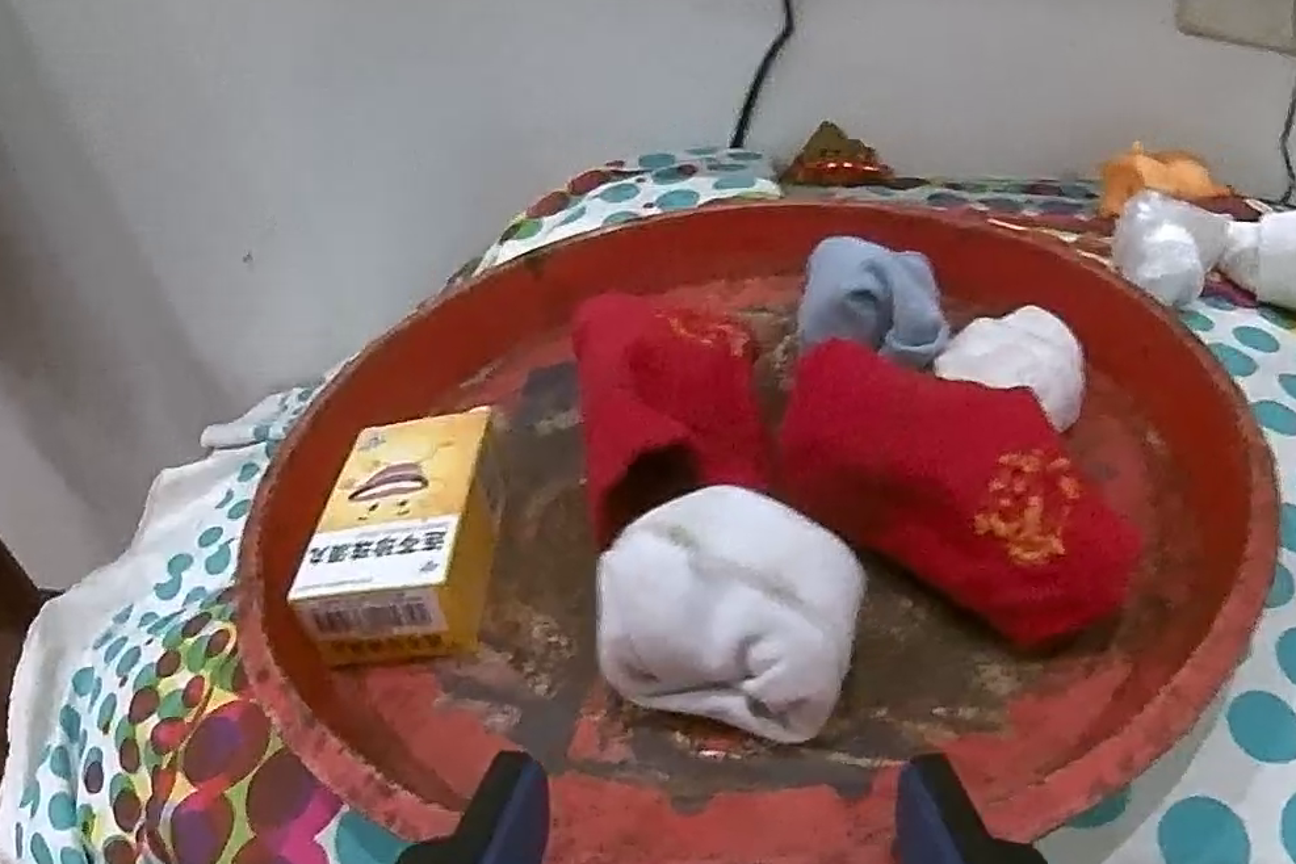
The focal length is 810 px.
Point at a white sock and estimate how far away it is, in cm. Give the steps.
Pixel: (729, 602)
Endpoints: (598, 571), (853, 640)
Size in the image = sqrt((853 - 598)^2 + (640 - 571)^2) = 264 px
Physical size ≈ 5.9 cm
Depth = focal length * physical size / size in the image = 810 * 5.9 / 264 = 18.1 cm
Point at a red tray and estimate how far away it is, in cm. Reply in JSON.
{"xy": [692, 816], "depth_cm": 18.0}
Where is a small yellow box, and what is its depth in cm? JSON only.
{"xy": [393, 578], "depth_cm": 20.7}
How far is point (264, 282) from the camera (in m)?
0.62
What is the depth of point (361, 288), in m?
0.61
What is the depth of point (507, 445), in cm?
30.1
